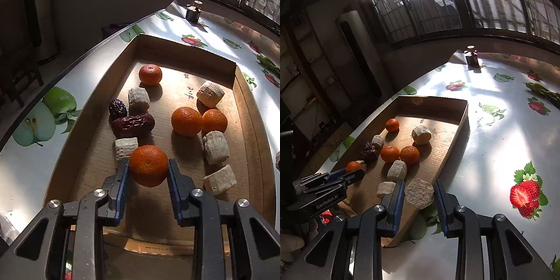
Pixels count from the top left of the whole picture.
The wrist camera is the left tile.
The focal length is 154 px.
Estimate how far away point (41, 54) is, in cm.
130.6
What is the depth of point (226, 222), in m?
0.06
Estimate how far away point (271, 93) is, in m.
0.28
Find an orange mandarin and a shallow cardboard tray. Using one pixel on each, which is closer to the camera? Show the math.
Orange mandarin: at (148, 165), depth ≈ 10.4 cm
Shallow cardboard tray: at (242, 84), depth ≈ 22.4 cm
Comparison: 10.4 < 22.4
Closer: orange mandarin
